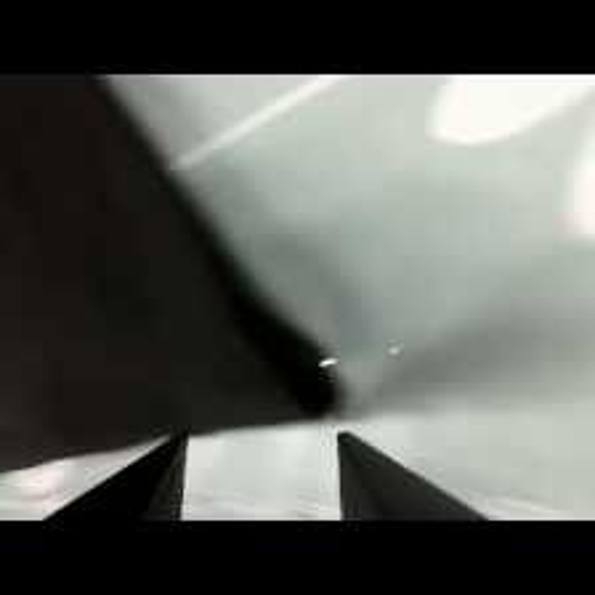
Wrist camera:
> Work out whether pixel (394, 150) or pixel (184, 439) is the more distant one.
Pixel (184, 439).
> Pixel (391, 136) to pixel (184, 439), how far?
Around 0.109 metres.
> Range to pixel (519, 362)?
Around 0.145 metres.
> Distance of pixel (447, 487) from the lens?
Around 0.189 metres.
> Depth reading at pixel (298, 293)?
Around 0.160 metres.
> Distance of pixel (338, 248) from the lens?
Around 0.145 metres.
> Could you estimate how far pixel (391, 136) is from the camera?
Around 0.121 metres.
